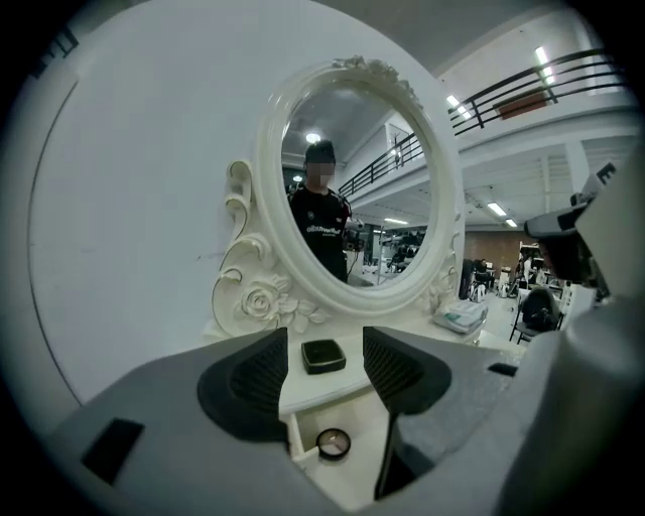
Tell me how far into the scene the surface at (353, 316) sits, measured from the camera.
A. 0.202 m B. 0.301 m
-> B
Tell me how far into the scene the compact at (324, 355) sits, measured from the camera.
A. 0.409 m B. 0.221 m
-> B
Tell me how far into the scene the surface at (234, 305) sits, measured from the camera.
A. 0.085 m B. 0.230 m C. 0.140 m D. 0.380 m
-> B
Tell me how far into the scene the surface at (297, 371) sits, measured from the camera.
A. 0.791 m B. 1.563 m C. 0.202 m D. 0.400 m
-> C
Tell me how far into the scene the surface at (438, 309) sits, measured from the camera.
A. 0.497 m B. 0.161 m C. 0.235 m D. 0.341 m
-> D
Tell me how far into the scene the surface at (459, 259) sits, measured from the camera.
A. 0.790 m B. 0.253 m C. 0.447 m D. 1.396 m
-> C
